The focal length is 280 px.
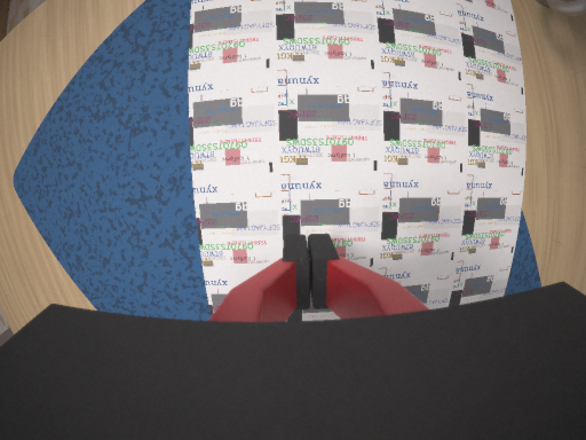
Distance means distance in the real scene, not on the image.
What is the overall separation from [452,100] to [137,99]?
178mm

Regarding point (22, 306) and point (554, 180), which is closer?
point (554, 180)

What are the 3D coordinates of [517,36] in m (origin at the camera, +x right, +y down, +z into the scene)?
(0.153, -0.125, 0.119)

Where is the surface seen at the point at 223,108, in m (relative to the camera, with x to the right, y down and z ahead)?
(-0.036, -0.057, 0.135)

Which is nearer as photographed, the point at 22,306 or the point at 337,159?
the point at 337,159

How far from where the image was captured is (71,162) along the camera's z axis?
5.49 inches

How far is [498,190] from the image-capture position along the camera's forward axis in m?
0.146

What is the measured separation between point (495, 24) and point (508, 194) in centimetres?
11.4

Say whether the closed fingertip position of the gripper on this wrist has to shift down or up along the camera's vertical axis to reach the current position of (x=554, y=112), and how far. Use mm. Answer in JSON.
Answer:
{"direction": "up", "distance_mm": 96}

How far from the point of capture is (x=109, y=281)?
160mm

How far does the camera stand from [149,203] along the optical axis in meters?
0.147

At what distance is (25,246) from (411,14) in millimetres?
317

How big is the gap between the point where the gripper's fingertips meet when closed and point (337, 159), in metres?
0.052

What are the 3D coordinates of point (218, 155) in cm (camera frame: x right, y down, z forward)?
(-3.9, -3.4, 14.1)

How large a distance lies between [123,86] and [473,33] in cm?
21.2

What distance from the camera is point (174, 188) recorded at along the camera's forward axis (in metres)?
0.145

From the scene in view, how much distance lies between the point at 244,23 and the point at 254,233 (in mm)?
115

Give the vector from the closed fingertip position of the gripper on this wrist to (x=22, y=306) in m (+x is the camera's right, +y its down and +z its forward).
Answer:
(-0.262, 0.064, 0.033)

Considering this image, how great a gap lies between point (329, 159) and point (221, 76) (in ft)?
0.235

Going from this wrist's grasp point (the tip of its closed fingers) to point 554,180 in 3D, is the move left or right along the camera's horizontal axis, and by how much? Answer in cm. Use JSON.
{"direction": "right", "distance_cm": 18.8}

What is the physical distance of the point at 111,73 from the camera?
127 millimetres

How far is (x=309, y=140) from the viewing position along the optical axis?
14.0 cm

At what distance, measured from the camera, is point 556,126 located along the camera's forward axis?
135mm

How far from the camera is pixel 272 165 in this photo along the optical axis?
0.469 feet
